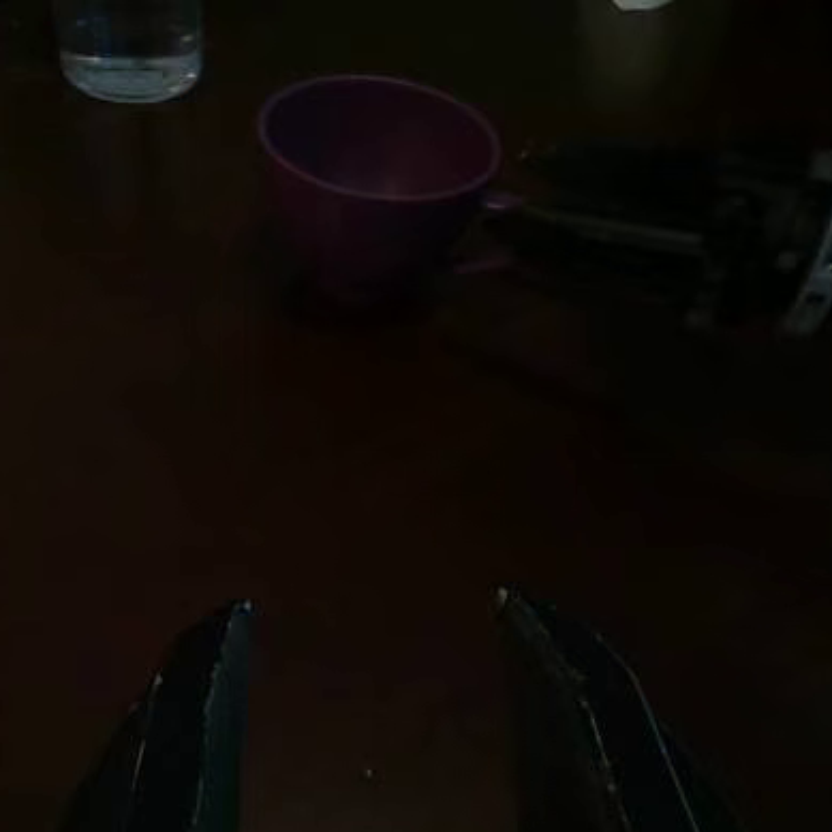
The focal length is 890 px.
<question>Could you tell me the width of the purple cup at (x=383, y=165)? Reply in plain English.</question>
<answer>The estimated width of the purple cup at (x=383, y=165) is 87 mm.</answer>
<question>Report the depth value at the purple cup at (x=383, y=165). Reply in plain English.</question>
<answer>The range from the camera to the purple cup at (x=383, y=165) is 379 mm.</answer>
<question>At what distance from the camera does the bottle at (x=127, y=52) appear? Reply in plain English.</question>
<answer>The bottle at (x=127, y=52) has a depth from the camera of 446 mm.</answer>
